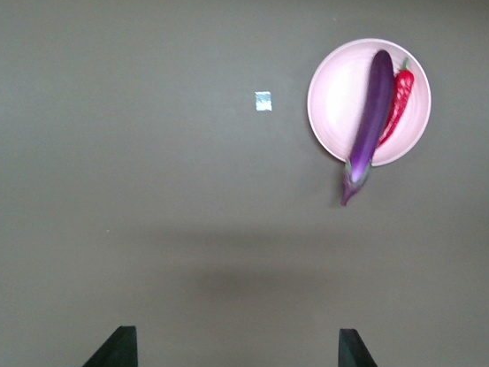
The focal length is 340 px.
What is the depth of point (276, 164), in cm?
58.1
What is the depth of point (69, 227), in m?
0.596
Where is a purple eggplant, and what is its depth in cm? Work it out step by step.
Pixel: (380, 75)
Edge pixels: (353, 195), (389, 54)
Size in pixels = sqrt((389 - 353)^2 + (195 - 54)^2) = 146 px
Real size ≈ 22.5 cm
Depth = focal length * real size / size in pixels = 340 * 22.5 / 146 = 52.4 cm
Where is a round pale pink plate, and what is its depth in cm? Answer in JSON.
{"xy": [338, 87], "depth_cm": 55.7}
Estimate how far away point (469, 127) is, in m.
0.573
